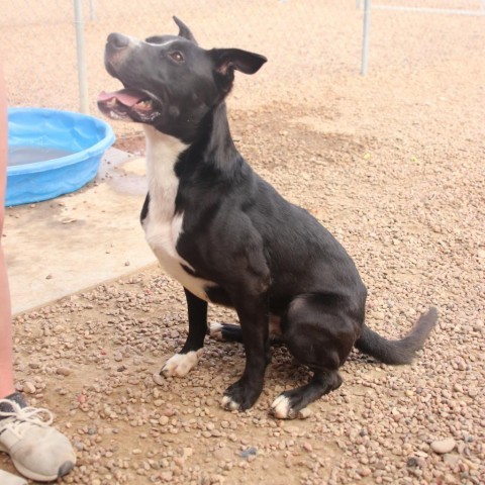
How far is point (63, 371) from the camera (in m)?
3.061
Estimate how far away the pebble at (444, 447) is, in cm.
261.5
